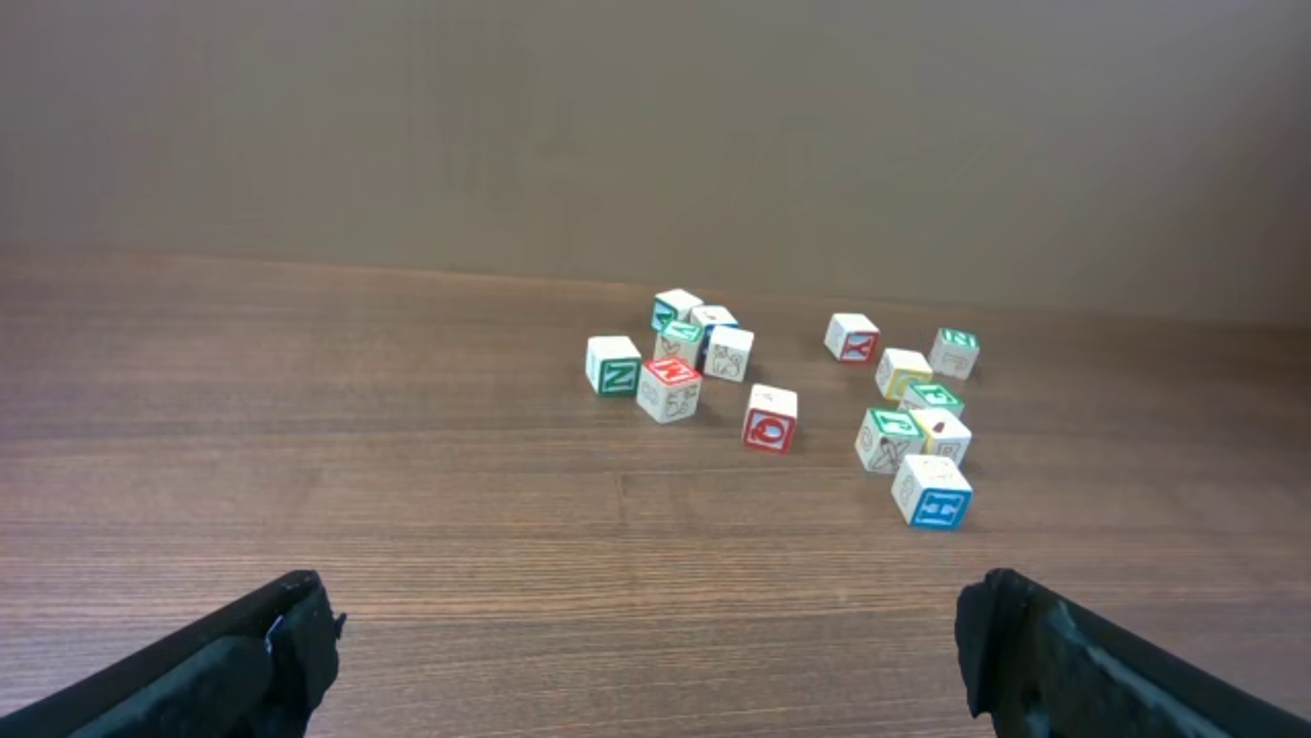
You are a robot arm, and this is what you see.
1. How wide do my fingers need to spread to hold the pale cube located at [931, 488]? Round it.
about 0.04 m
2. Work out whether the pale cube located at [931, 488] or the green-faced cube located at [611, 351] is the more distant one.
the green-faced cube
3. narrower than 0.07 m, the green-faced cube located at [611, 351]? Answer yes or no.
yes
